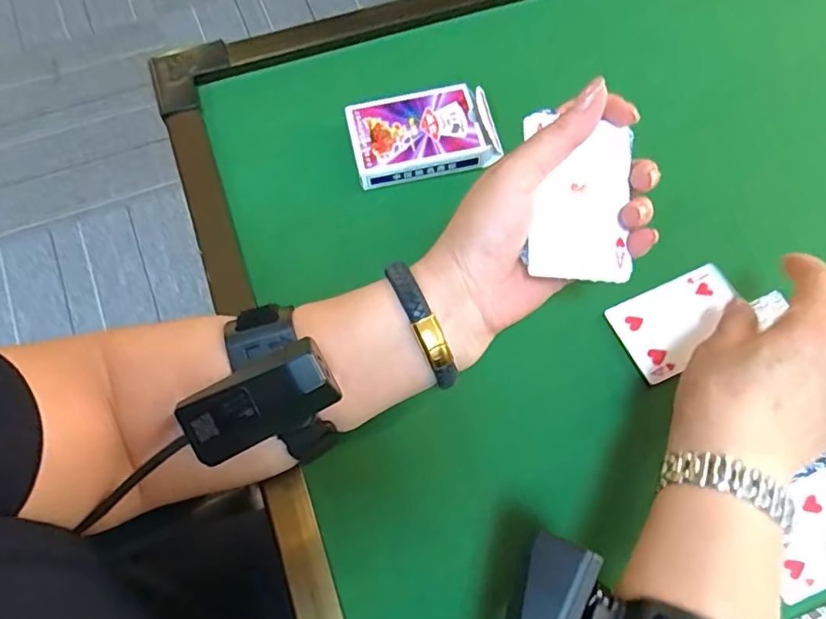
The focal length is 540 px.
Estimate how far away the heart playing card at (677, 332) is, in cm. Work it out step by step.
Edge pixels: (623, 347), (736, 295)
Real span: about 8.2 cm
Span in pixels = sqrt((736 - 623)^2 + (347 - 295)^2) = 124 px
Distance = focal length * real span / span in pixels = 540 * 8.2 / 124 = 35.7 cm
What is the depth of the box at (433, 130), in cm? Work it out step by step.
Edge pixels: (352, 150), (494, 121)
Real span: about 10.4 cm
Span in pixels = sqrt((494 - 352)^2 + (150 - 121)^2) = 145 px
Distance = focal length * real span / span in pixels = 540 * 10.4 / 145 = 38.7 cm
